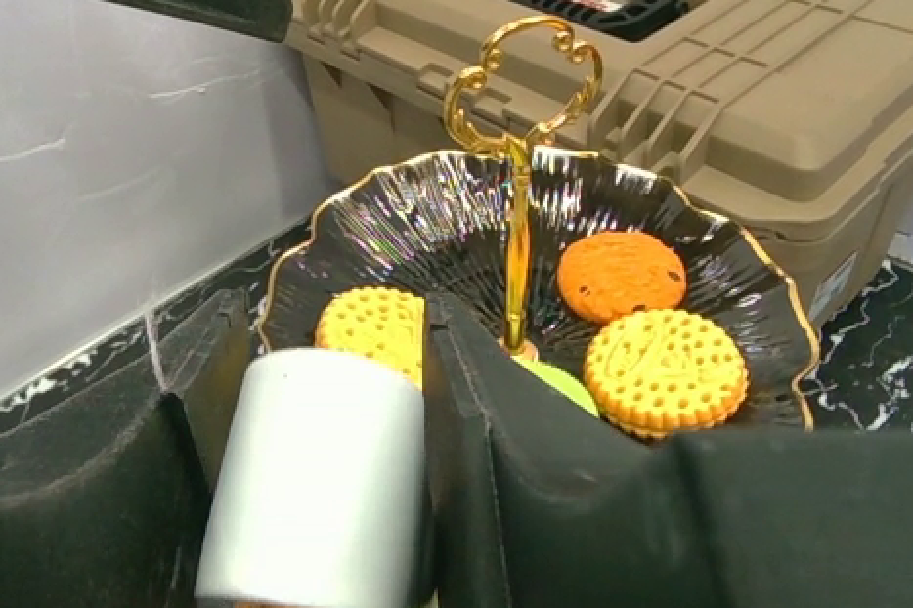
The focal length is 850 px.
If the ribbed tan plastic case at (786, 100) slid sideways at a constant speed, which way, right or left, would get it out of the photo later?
left
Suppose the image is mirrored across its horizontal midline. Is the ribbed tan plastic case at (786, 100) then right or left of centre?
right
